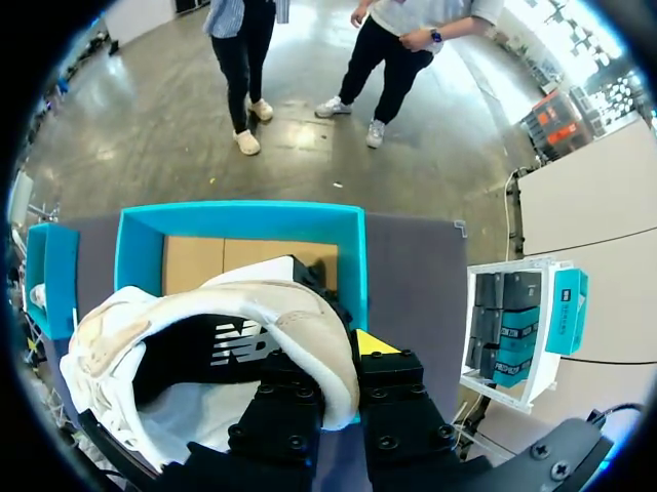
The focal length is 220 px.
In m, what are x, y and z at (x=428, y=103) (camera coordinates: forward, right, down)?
(1.610, 0.829, -1.448)

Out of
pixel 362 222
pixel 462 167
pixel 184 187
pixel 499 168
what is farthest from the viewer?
pixel 499 168

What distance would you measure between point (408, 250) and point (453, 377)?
0.35 m

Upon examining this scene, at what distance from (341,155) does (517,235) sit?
70.19 inches

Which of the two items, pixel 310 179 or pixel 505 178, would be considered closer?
pixel 310 179

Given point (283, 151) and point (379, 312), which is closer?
point (379, 312)

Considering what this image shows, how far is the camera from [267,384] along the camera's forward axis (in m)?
0.07

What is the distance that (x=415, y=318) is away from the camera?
421 millimetres

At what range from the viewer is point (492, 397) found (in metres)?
0.80

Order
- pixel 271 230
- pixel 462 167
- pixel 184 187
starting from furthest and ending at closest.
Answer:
1. pixel 462 167
2. pixel 184 187
3. pixel 271 230

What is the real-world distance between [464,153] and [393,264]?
1.79 metres

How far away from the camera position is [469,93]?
73.60 inches

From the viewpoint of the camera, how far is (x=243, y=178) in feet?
3.77

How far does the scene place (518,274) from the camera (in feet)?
2.96

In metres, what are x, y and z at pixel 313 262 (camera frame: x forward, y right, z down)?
(0.385, -0.053, 0.019)

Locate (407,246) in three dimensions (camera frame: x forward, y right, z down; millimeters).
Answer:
(439, 134, -12)

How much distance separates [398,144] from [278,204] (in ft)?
4.85

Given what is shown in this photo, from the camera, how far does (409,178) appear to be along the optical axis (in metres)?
1.40

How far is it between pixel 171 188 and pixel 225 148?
1.462 ft

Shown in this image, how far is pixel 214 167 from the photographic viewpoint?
1.11 metres

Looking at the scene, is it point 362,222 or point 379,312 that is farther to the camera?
point 379,312

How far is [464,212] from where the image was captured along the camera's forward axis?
1.47 m

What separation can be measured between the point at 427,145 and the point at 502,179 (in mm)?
983
